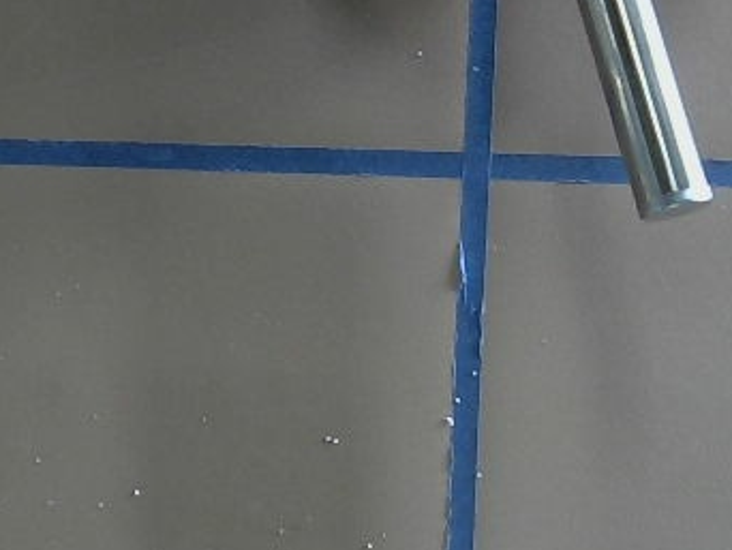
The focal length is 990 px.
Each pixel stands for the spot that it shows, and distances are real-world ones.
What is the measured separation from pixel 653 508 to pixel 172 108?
233 millimetres

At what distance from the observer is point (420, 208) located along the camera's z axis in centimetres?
36.7

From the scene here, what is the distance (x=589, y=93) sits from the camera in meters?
0.359

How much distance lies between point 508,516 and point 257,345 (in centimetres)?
11.3

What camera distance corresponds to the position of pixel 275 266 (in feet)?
1.226

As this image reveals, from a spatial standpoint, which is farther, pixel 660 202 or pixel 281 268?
pixel 281 268

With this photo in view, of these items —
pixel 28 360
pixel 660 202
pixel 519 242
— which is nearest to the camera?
pixel 660 202

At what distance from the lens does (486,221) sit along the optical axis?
36.4 cm

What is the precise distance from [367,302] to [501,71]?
9.9 centimetres

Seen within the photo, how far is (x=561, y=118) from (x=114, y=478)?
0.216 metres

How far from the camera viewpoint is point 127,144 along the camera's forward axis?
0.380m

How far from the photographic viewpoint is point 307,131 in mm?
371

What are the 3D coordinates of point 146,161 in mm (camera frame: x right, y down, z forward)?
(-83, -43, 379)

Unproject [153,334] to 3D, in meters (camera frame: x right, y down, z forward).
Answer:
(-0.081, 0.023, 0.380)

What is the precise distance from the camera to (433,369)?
36.7cm

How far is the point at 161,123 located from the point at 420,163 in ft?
0.328

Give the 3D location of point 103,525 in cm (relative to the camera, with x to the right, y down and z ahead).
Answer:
(-10.0, 9.5, 38.4)

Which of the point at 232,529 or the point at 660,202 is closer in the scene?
the point at 660,202

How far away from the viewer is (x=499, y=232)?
364 millimetres

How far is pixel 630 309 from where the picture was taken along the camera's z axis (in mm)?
358

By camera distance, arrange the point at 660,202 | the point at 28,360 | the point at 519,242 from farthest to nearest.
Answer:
the point at 28,360, the point at 519,242, the point at 660,202

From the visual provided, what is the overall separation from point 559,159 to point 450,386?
9.3 centimetres

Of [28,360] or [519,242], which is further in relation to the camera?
[28,360]
